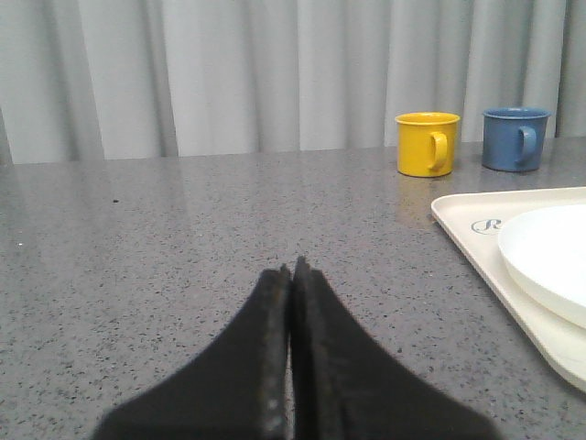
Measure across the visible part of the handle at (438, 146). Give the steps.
True size ≈ 4.7 cm
Opposite edges: (436, 170), (440, 132)
Size in the image = sqrt((440 - 436)^2 + (170 - 132)^2) = 38 px
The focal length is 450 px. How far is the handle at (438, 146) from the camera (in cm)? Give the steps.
Depth = focal length * true size / size in the image = 450 * 4.7 / 38 = 55.7 cm
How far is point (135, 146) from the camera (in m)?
0.720
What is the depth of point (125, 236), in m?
0.428
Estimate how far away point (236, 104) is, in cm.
69.8
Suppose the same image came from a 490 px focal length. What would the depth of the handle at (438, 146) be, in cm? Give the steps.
Depth = focal length * true size / size in the image = 490 * 4.7 / 38 = 60.6 cm
